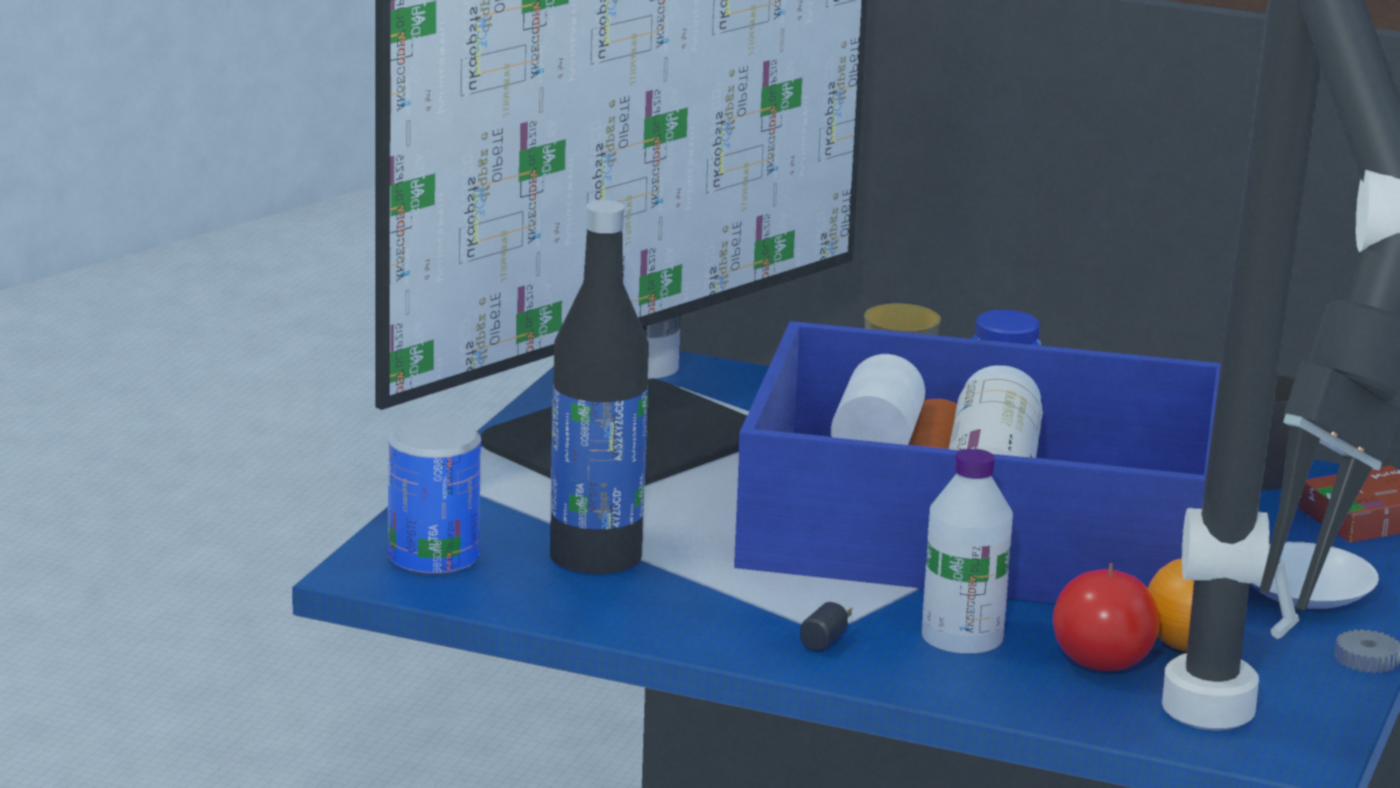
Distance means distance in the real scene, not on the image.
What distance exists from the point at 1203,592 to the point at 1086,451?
17.52 inches

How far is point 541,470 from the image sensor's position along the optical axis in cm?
296.5

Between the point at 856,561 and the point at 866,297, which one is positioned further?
the point at 866,297

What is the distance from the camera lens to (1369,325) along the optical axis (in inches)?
86.04

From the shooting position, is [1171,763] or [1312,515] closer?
[1171,763]

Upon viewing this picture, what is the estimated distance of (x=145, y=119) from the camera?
5.632m

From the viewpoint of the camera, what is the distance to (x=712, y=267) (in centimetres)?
305.5

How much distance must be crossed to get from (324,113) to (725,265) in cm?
295.4

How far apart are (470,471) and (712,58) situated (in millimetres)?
459

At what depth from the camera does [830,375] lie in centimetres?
300.0

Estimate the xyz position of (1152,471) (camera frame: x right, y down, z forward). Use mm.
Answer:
(357, 61, 2717)

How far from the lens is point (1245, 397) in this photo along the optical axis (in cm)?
245.0

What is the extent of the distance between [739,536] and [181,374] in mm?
2548

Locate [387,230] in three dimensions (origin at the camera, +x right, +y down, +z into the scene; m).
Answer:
(-0.251, -0.131, 2.762)

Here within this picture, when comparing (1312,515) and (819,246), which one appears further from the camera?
(819,246)

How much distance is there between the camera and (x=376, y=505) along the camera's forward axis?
4780 mm

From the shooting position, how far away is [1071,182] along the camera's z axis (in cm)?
328.8
